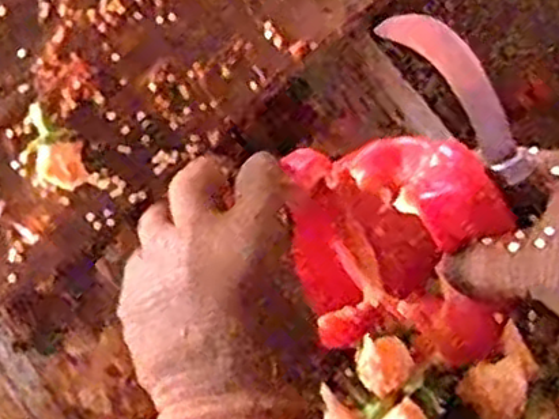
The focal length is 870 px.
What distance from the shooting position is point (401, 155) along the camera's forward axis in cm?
44.1

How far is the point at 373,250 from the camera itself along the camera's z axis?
1.538 ft

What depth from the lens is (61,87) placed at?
1.847ft

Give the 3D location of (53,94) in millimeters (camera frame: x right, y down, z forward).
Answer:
(-146, -75, 562)

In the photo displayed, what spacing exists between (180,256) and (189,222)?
1.8 cm

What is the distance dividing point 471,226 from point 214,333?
4.99 inches

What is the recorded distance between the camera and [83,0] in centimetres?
57.5

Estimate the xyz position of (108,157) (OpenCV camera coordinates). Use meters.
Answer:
(-0.110, -0.034, 0.560)

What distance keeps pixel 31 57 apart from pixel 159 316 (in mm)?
244

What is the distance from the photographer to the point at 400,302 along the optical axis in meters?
0.475

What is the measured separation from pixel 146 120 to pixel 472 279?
24.7cm

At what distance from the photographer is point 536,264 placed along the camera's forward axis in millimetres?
396

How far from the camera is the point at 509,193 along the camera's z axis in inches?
16.23

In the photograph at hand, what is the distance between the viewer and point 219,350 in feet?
1.293

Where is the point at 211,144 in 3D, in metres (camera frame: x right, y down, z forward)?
(-0.044, -0.042, 0.563)

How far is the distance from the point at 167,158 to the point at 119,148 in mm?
32

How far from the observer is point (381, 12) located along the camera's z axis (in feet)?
1.917

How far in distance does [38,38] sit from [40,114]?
2.23 inches
